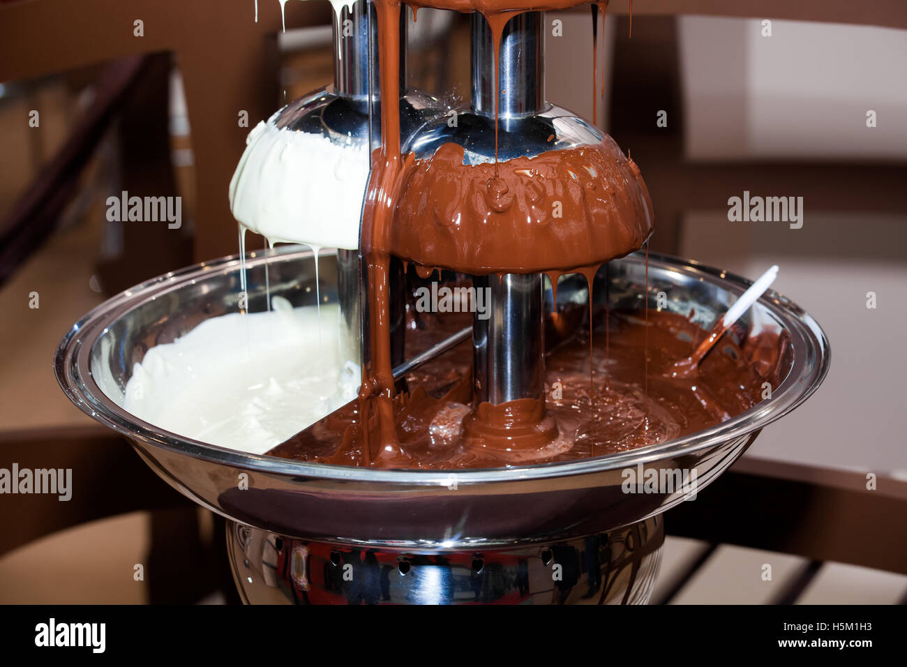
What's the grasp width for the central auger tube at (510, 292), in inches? Probably around 1.4 inches.
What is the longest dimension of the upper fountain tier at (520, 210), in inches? Approximately 5.4 inches.
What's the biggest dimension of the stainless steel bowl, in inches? That's around 15.1 inches.
